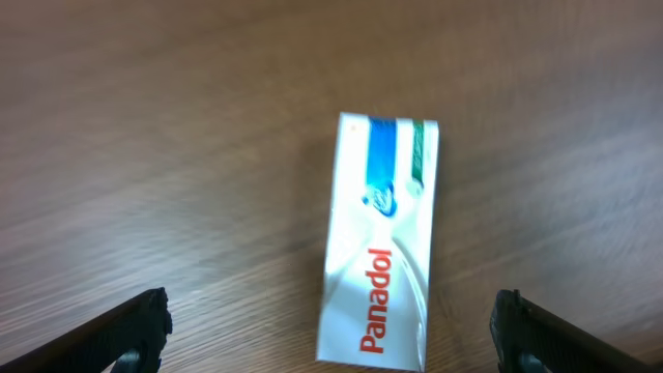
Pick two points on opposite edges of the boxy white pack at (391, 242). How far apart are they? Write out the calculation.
True span ≈ 5.0 cm
Opposite edges: (328, 237), (429, 246)
Span in pixels = √((429 − 328)² + (246 − 237)²) = 101 px
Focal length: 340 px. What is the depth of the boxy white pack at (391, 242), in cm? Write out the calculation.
Depth = focal length × true span / span in pixels = 340 × 5.0 / 101 = 16.8 cm
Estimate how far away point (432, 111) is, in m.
0.202
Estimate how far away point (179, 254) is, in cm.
18.5
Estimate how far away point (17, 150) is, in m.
0.194
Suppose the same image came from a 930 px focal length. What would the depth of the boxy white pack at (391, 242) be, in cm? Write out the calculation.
Depth = focal length × true span / span in pixels = 930 × 5.0 / 101 = 46.0 cm
